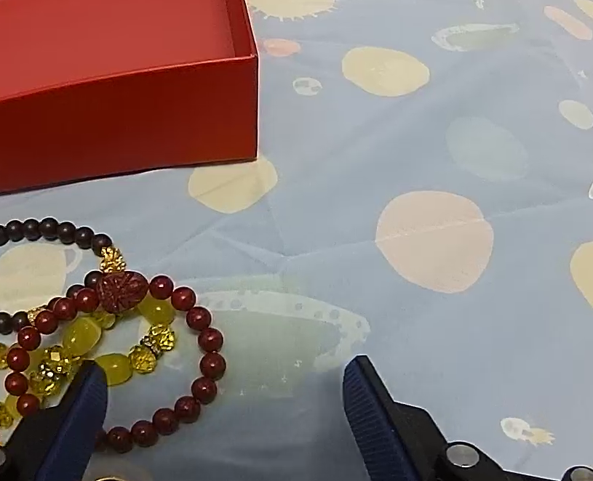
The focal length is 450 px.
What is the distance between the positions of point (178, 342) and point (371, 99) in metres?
0.14

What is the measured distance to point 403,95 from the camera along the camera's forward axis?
211mm

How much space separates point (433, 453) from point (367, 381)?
0.090ft

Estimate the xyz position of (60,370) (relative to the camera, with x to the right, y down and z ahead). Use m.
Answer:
(-0.071, 0.040, 0.120)

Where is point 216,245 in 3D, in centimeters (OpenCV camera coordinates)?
(-2.8, 0.2, 15.9)

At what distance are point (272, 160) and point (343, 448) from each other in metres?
0.11

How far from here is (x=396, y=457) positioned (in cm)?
8.1

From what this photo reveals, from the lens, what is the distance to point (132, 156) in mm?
165

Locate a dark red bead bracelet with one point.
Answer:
(212,365)

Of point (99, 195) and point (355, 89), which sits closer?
point (99, 195)

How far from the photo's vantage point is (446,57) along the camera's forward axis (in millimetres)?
235

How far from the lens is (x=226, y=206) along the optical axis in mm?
168

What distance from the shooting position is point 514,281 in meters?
0.16

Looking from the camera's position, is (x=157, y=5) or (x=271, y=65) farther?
(x=157, y=5)

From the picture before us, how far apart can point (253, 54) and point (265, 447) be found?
125 millimetres

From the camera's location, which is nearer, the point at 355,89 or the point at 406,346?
the point at 406,346

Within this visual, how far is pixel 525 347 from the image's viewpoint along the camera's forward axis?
14.4 centimetres

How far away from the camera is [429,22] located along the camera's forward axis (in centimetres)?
25.8
